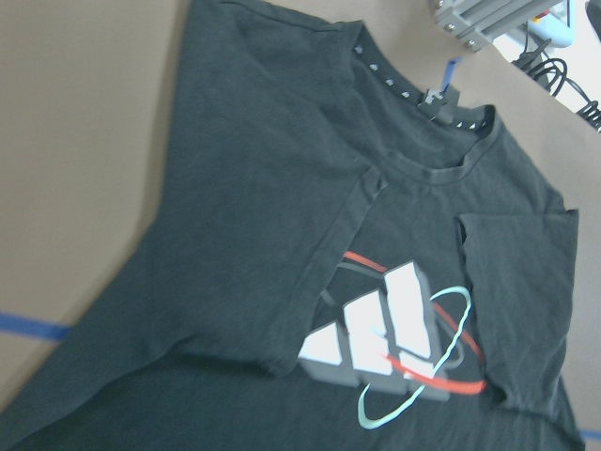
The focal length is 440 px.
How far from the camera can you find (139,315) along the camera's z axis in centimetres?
26.4

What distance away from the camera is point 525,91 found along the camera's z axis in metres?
0.53

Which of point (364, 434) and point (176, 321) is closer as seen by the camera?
point (176, 321)

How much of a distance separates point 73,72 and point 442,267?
0.34 metres

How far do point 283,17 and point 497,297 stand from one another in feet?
1.09

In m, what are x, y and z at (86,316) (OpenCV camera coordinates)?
(-0.124, 0.051, 0.253)

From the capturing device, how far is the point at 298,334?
1.026 feet

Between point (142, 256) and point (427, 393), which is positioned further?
point (427, 393)

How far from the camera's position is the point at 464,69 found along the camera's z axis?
0.47 meters

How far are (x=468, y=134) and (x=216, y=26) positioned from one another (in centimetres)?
27.9

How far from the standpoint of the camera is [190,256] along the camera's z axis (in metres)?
0.29

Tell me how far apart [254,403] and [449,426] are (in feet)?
0.63

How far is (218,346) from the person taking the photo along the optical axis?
10.95 inches

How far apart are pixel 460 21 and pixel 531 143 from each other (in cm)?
17.5

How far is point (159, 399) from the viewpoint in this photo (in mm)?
268

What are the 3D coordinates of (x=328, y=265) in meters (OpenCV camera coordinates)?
(0.021, 0.029, 0.343)

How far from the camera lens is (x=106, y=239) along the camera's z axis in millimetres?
268

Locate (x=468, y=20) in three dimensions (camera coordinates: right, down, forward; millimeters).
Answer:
(169, -210, 440)

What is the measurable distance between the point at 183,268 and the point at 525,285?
0.36 meters

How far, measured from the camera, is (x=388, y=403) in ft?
1.17

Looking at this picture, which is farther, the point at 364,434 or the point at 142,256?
the point at 364,434

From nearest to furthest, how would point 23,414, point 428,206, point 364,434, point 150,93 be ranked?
1. point 23,414
2. point 150,93
3. point 364,434
4. point 428,206

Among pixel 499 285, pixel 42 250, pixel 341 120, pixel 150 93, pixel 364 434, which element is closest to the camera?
pixel 42 250
